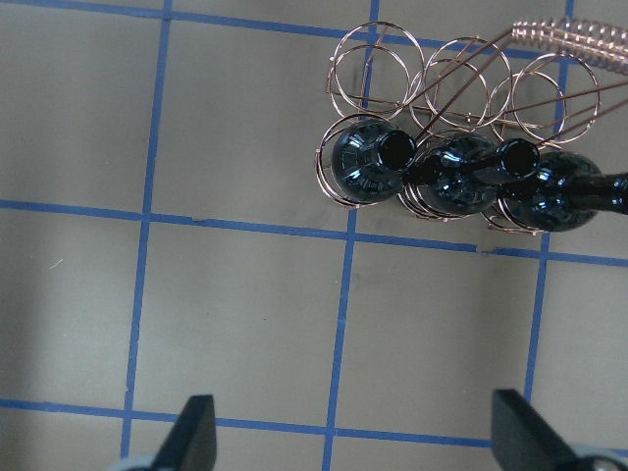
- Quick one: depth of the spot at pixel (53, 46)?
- 530 millimeters
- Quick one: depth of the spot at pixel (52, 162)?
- 534 millimeters
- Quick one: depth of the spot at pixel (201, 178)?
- 540 millimeters
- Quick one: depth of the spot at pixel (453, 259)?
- 551 millimeters
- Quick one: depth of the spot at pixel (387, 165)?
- 292 millimeters
